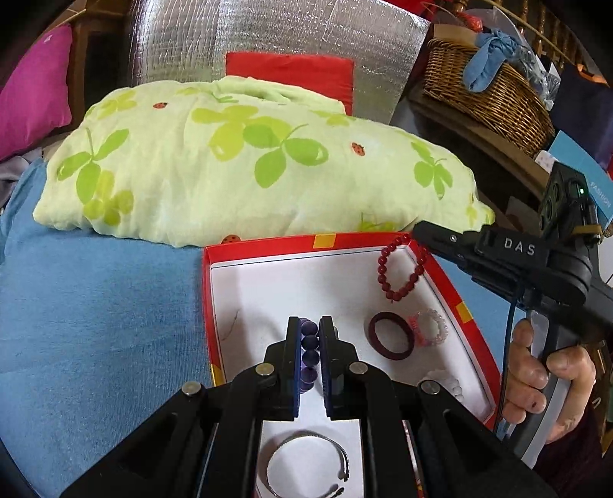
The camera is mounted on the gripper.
> The white floor at (276, 284) — depth?
0.226 m
> Is it the red cushion at (291, 71) or the green clover-print pillow at (245, 161) that's closer to the camera?
the green clover-print pillow
> Depth estimate for the spot at pixel (259, 384), please.
0.071 m
> Could you estimate how far the spot at pixel (194, 185) is from the camera?
0.202 m
> Tell which is farther away: the spot at pixel (396, 72) or the spot at pixel (177, 104).
the spot at pixel (396, 72)
> Report the depth value at the spot at pixel (421, 326).
0.228 m
> Tell me the distance from the camera to the spot at pixel (476, 380).
0.194 m
